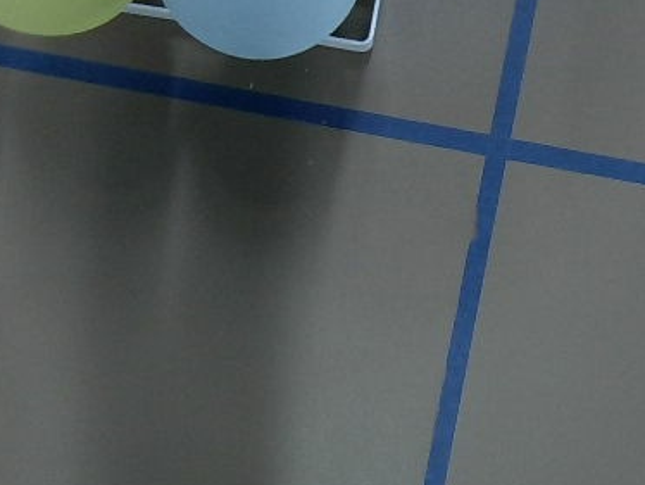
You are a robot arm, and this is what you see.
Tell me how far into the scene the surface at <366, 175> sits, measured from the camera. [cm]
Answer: Looks like 36.8 centimeters.
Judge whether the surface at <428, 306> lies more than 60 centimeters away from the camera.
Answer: No.
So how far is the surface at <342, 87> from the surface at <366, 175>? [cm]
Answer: roughly 4.2 centimeters
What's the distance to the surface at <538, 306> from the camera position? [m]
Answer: 0.365 meters, roughly.
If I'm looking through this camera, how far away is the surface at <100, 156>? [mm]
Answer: I'd estimate 376 millimeters.
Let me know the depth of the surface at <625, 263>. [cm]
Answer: It's about 36.1 centimeters away.
